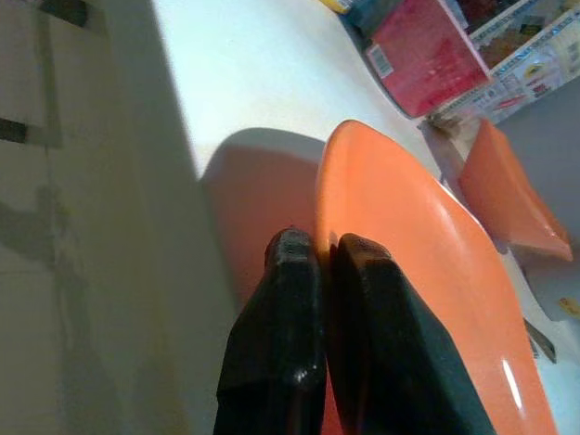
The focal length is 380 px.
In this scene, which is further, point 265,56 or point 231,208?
point 265,56

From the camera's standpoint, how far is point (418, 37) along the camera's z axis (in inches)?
13.61

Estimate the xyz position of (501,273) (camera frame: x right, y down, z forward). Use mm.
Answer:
(140, 37, 245)

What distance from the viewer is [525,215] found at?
36.4cm

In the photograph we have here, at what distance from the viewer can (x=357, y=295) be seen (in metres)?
0.070

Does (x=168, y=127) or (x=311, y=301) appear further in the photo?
(x=168, y=127)

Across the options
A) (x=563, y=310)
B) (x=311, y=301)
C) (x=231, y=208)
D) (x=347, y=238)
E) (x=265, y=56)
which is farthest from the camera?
(x=563, y=310)

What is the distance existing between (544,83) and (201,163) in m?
0.529

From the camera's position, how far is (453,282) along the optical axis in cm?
23.0

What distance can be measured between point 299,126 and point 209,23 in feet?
0.216

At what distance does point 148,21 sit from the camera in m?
0.159

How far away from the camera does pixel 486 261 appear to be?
24.3 centimetres

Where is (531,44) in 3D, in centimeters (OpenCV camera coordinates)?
(27.0, -19.4, 41.3)

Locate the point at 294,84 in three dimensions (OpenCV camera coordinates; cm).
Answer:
(0.3, -7.8, 22.0)

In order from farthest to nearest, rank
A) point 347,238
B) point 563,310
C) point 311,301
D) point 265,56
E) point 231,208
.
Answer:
point 563,310, point 265,56, point 231,208, point 347,238, point 311,301

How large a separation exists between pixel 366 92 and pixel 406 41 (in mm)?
75

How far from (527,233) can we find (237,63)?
13.66 inches

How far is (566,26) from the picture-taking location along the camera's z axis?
1.292 ft

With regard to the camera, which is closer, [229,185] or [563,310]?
[229,185]

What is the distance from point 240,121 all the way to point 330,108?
10.3cm

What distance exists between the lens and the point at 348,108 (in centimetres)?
27.3

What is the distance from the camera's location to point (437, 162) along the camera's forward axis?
1.357 feet

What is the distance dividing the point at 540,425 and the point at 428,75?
0.296 metres
